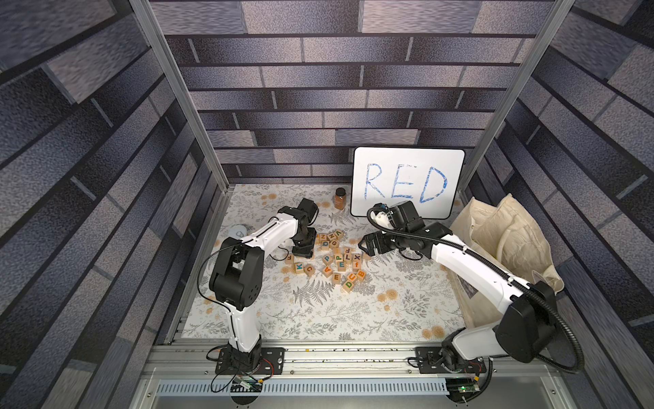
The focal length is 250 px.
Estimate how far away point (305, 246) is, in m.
0.84
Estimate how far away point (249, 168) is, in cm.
119.7
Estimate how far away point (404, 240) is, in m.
0.67
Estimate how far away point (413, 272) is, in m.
0.95
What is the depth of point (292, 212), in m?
0.69
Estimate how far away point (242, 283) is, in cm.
50.7
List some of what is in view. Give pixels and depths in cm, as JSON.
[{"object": "wooden block letter D", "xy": [347, 286], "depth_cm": 88.2}, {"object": "brown spice jar", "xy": [340, 198], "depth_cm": 107.9}, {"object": "wooden block letter G", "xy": [309, 269], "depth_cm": 92.1}, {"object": "white dry-erase board", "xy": [430, 178], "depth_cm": 96.6}]
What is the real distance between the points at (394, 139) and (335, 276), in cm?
64.2
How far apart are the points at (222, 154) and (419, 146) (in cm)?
89.7
